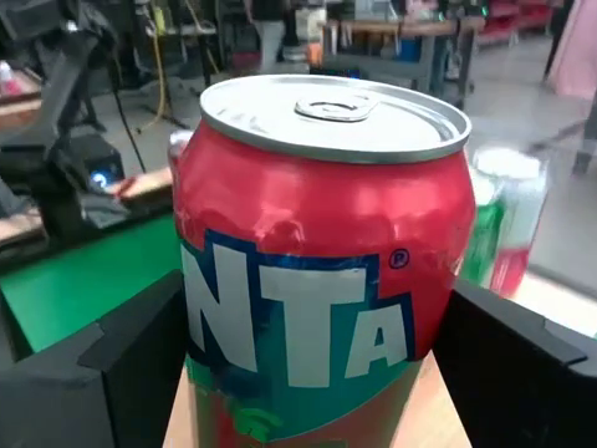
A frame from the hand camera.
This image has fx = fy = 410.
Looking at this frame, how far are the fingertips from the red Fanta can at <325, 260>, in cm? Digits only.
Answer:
4.5
